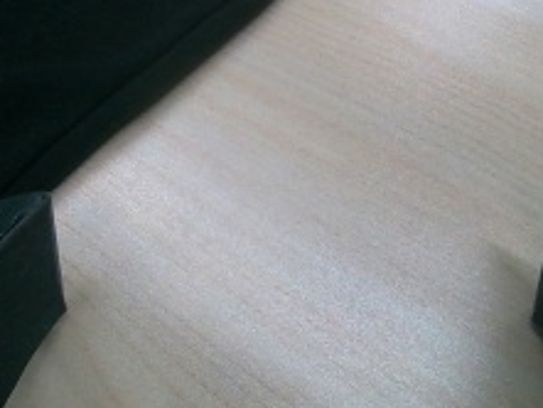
**Question:** Along the viewing direction, how far away is the surface at column 60, row 121? No need to be exact.
**Answer:** Somewhere near 121 mm.

**Question:** So how far is the surface at column 60, row 121 from the surface at column 337, row 377? No need to be exact.
**Answer:** I'd say 82 mm.

**Question:** Work out whether the surface at column 337, row 377 or the surface at column 391, row 40 is the more distant one.
**Answer:** The surface at column 391, row 40 is more distant.

**Question:** Depth estimate for the surface at column 131, row 23, please. No need to be exact.
**Answer:** The camera is 133 mm from the surface at column 131, row 23.

**Question:** Calculate the distance from the surface at column 131, row 23 to the surface at column 77, row 109. No need to be exact.
**Answer:** I get 28 mm.

**Question:** What's the spatial distance between the surface at column 509, row 355 and the surface at column 173, row 163? No need to be exact.
**Answer:** Roughly 79 mm.

**Question:** distance camera the surface at column 77, row 109
No need to be exact.
**Answer:** Roughly 122 mm from the viewpoint.

**Question:** distance camera the surface at column 509, row 355
No need to be exact.
**Answer:** 105 mm, roughly.

